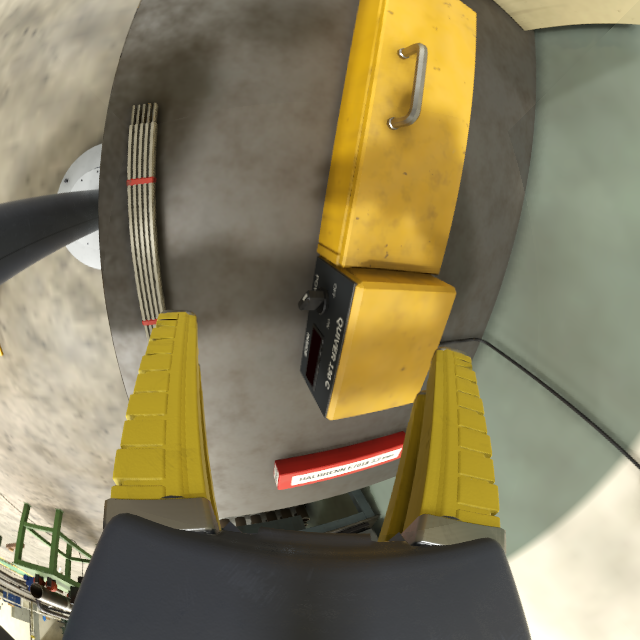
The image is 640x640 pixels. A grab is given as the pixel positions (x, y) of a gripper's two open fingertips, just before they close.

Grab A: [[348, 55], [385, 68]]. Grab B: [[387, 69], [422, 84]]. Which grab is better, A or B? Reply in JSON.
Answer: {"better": "B", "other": "misses"}

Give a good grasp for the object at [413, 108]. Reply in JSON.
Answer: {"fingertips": [[378, 101], [419, 121]]}

